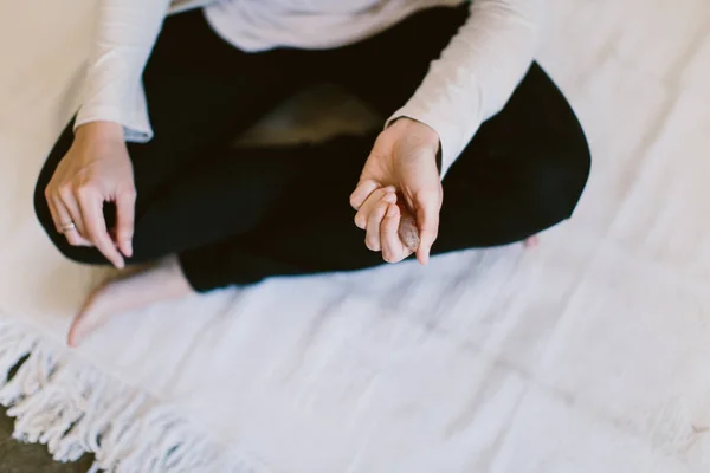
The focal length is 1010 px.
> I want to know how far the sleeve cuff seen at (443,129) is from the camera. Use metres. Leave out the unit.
1.113
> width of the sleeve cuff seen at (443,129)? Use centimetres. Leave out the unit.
8.3
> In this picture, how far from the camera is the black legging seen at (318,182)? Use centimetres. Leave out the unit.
125.9
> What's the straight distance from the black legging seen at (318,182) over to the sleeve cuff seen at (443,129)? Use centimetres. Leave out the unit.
21.1
